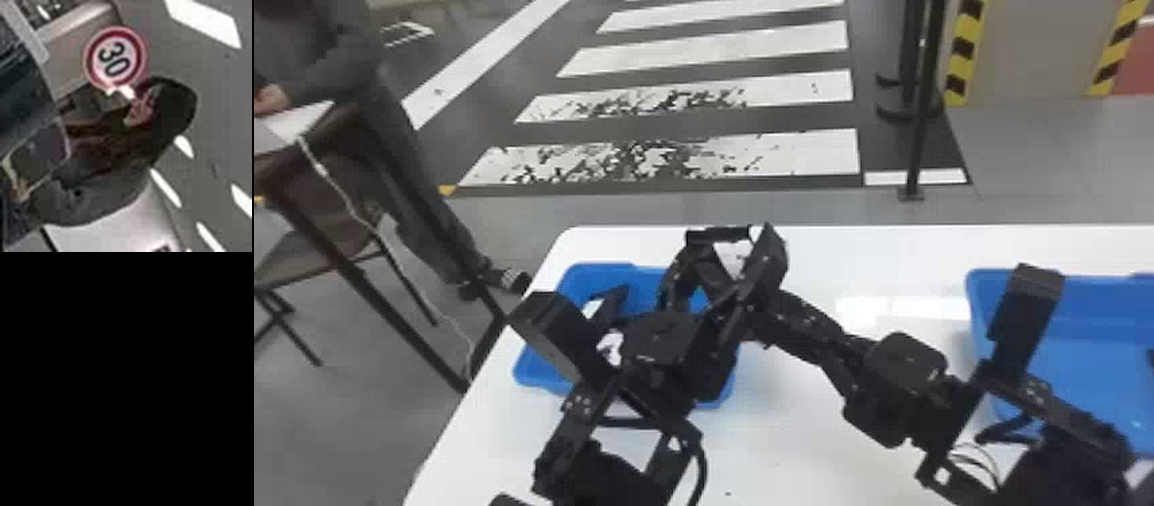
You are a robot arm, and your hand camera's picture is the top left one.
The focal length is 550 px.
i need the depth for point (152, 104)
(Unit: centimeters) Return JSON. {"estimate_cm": 196.9}
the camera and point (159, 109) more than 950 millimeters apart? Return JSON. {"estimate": true}
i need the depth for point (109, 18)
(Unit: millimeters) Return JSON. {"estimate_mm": 7250}
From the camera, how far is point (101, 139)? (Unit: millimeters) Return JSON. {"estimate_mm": 1924}
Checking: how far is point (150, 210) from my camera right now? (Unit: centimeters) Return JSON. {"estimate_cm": 871.5}
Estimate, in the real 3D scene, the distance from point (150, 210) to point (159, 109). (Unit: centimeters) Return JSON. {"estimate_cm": 690.2}
